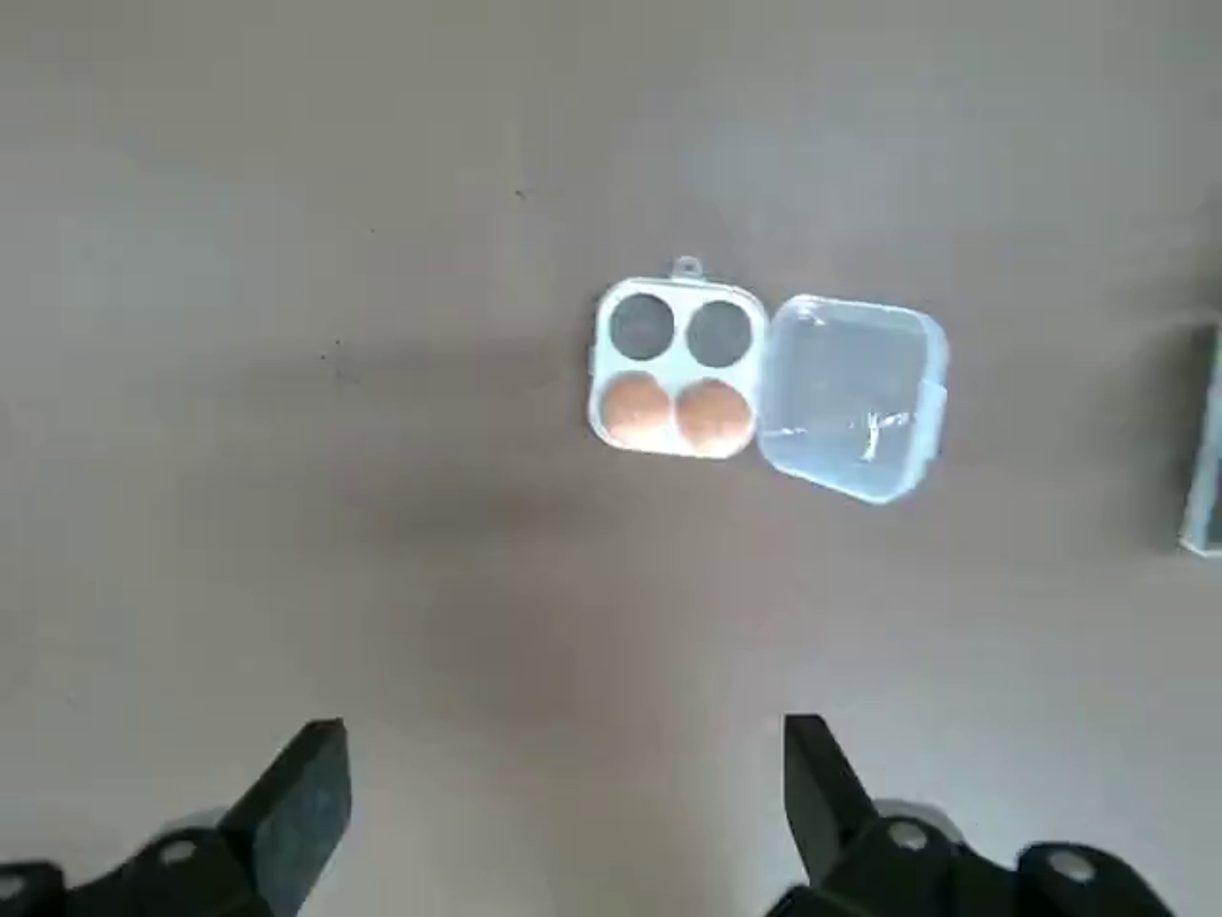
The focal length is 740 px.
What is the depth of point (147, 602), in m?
0.543
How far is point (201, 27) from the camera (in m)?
0.447
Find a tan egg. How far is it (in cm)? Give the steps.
Position in the image: (715, 415)
Opposite edges: (714, 381), (714, 457)
Span in the image = 457 - 381 = 76 px
True span ≈ 4.6 cm
Depth = focal length * true span / span in the image = 740 * 4.6 / 76 = 44.8 cm
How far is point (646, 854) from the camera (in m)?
0.567
